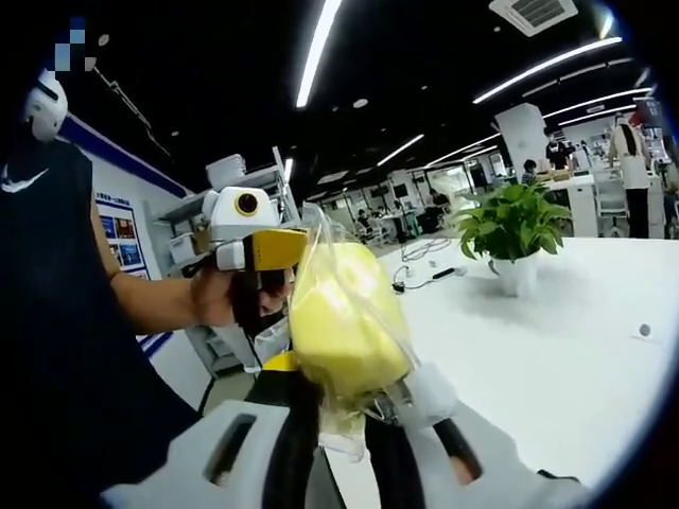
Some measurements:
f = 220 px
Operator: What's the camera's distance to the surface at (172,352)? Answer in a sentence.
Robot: From where the picture was taken, the surface at (172,352) is about 1.42 meters away.
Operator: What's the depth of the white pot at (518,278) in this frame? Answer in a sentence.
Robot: From the viewpoint of this photo, the white pot at (518,278) is 0.48 meters away.
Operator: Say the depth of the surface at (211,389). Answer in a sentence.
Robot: Seen from the camera, the surface at (211,389) lies at a depth of 1.70 meters.
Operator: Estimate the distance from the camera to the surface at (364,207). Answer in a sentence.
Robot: Relative to the camera, the surface at (364,207) sits at a depth of 6.01 meters.
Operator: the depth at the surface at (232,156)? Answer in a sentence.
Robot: The photo places the surface at (232,156) at a depth of 1.96 meters.
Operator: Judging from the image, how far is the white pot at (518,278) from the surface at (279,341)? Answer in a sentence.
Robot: The distance separating the white pot at (518,278) and the surface at (279,341) is roughly 1.06 meters.
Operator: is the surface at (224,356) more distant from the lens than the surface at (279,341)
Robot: yes
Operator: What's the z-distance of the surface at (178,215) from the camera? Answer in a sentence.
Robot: Seen from the camera, the surface at (178,215) lies at a depth of 1.90 meters.
